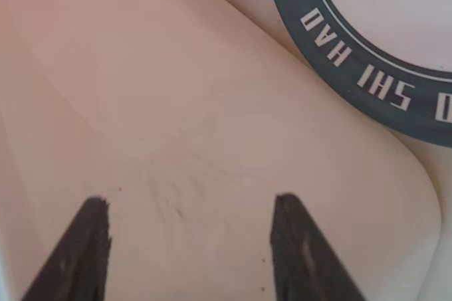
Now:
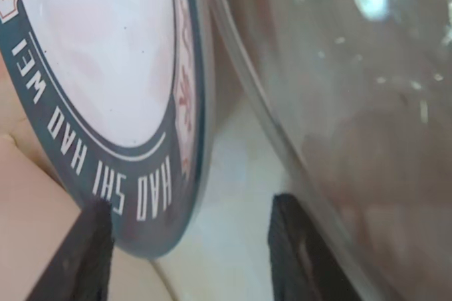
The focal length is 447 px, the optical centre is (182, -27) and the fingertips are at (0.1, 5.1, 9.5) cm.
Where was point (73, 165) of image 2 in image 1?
[330, 56]
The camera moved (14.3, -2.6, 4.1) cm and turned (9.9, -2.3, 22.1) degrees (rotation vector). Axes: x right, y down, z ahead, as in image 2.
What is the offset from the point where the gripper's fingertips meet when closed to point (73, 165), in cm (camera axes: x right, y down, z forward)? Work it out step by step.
In image 1: (330, 56)
Lens distortion: small
With the camera's turn undone = (330, 56) rotated by (-9.9, 2.3, -22.1) degrees = (392, 69)
Shift in x = 392 − 73 = 319 px
Pixels from centre = 392 − 182 = 210 px
Depth = (focal length × move right − pixels from centre × move ahead) / shift = (447 × 14.3 − 210 × 4.1) / 319 = (6392.1 − 861) / 319 = 5531.1 / 319 = 17.3 cm
Right of the camera ≈ -4.3 cm
Down from the camera ≈ 6.9 cm
Offset = (right, down, depth) − fingertips = (-4.3, 6.9, 17.3) − (0.1, 5.1, 9.5) = (-4.4, 1.8, 7.8) cm
If I closed now, would that point be between the fingertips? no
